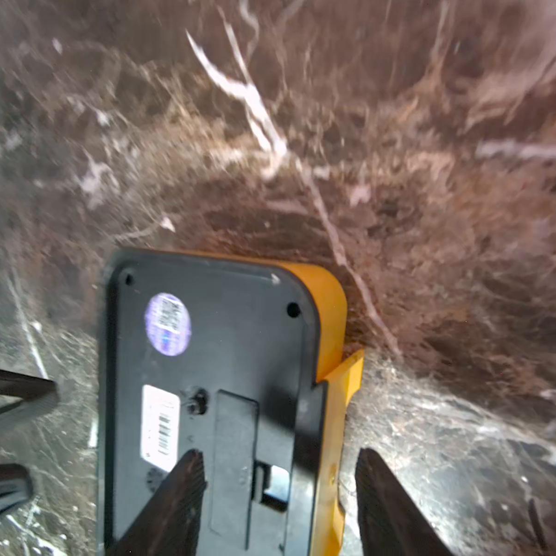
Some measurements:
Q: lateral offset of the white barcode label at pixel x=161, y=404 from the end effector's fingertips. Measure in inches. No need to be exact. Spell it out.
Left two inches.
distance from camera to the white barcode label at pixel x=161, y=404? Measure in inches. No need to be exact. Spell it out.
Five inches.
